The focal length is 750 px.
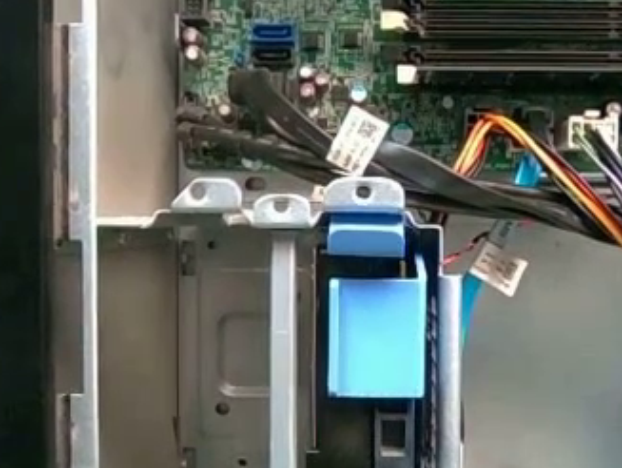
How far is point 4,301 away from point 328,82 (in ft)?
0.581

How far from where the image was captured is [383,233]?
0.158 metres

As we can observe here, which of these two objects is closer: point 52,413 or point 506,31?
point 52,413

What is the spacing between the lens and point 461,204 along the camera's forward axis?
24.7 centimetres

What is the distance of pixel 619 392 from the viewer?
1.024 ft

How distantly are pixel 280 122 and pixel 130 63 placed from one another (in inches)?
2.01

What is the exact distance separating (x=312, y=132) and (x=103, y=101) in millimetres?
64

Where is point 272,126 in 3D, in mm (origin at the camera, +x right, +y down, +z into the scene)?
(-12, -36, 255)

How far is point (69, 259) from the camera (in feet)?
0.513

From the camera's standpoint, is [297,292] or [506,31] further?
[506,31]

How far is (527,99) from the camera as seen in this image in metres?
0.288

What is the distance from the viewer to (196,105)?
30.0cm

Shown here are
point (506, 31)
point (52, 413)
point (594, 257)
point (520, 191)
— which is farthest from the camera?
point (594, 257)

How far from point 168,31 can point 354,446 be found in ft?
0.612

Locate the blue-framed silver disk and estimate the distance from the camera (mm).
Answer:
(377, 331), 163 mm

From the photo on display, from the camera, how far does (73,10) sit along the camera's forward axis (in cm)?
15.6

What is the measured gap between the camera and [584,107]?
0.286 metres

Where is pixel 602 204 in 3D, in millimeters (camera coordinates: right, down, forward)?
(96, -10, 241)
